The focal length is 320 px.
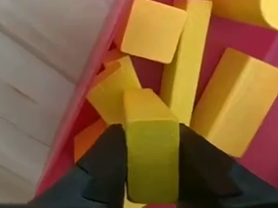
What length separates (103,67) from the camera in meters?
0.179

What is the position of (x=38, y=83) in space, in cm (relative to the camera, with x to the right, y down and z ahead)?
(-6.4, -1.3, 19.7)

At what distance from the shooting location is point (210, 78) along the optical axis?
0.718ft

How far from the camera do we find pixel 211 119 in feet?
0.663

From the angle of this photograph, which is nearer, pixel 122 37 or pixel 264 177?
pixel 122 37

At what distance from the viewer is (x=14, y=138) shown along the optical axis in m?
0.207

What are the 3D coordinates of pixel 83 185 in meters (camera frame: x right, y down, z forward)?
(-0.011, 0.017, 0.066)

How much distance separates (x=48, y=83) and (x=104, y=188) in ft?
0.473

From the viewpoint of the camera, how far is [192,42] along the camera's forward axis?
18.1 centimetres

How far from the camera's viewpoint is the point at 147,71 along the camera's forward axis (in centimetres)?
20.3

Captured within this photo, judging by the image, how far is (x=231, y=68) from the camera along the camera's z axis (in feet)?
0.657

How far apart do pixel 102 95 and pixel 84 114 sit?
0.046 metres

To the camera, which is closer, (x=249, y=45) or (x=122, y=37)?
(x=122, y=37)

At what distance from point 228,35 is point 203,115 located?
0.180 ft

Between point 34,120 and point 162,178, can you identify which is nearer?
point 162,178

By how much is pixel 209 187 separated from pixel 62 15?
14.8 centimetres

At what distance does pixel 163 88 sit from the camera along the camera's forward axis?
0.198 meters

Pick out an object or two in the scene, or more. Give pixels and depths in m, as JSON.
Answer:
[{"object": "yellow block", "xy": [152, 142], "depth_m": 0.089}]
